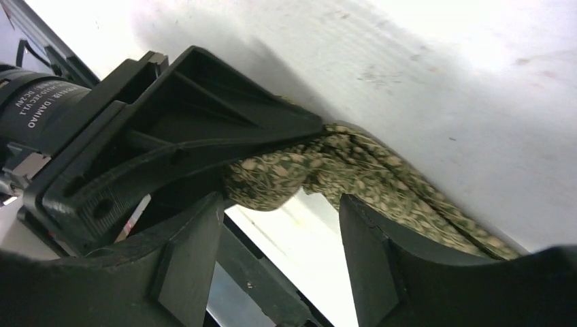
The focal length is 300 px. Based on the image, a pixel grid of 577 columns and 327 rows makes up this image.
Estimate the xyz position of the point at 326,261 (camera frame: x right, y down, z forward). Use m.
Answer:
(0.035, 0.084, 0.254)

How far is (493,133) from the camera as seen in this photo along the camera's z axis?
0.117m

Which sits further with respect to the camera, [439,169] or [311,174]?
[311,174]

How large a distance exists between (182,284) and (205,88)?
0.336 ft

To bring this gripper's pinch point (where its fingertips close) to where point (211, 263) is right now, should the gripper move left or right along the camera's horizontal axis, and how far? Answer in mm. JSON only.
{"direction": "left", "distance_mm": 30}

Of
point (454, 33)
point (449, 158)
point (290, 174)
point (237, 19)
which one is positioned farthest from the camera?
point (237, 19)

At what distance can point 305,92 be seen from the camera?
0.568 feet

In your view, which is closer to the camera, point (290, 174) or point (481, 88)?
point (481, 88)

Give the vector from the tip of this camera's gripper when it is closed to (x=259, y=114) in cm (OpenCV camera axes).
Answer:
(-1.1, -4.4, 0.6)

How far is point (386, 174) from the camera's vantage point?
0.525 feet

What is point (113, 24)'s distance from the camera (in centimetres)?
30.0

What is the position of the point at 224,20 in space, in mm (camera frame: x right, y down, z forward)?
(-40, -92, 188)

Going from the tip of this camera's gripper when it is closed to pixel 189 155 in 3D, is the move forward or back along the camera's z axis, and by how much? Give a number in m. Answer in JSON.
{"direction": "back", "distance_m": 0.025}

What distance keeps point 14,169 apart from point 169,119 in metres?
0.061

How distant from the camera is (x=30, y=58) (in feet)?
1.923

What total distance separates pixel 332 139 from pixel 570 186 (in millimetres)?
101

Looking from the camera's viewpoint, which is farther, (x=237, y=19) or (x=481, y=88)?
(x=237, y=19)

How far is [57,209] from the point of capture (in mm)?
94

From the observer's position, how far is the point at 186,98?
0.482 ft

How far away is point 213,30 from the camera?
200mm

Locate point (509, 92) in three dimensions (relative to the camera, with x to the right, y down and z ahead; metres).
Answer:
(0.082, -0.026, 0.107)

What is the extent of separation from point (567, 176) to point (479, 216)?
39 mm

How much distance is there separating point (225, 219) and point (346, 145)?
0.245 meters

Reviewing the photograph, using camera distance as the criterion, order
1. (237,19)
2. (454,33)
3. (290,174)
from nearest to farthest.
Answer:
(454,33)
(290,174)
(237,19)

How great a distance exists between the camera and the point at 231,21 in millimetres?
184

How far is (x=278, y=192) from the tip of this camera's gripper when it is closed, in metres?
0.013

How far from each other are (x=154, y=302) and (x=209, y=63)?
0.394 feet
